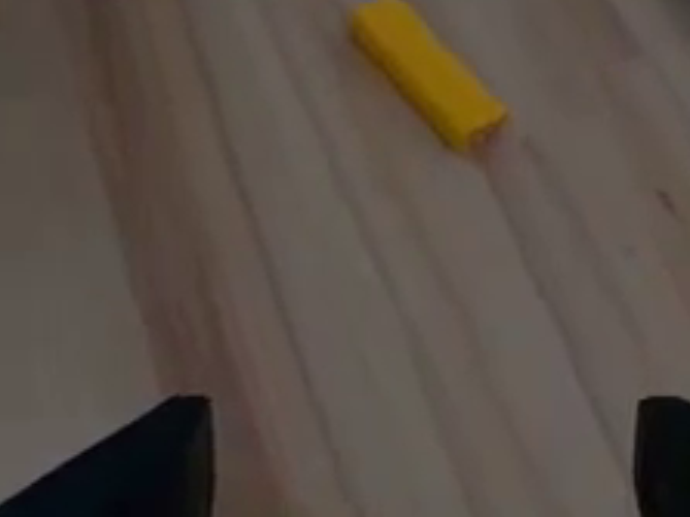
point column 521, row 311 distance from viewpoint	14.9 inches.
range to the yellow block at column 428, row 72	16.0 inches.
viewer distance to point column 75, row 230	14.9 inches.
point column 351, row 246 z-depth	15.1 inches.
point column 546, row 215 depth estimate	15.7 inches.
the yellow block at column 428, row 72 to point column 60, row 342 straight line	7.0 inches.
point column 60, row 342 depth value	14.1 inches.
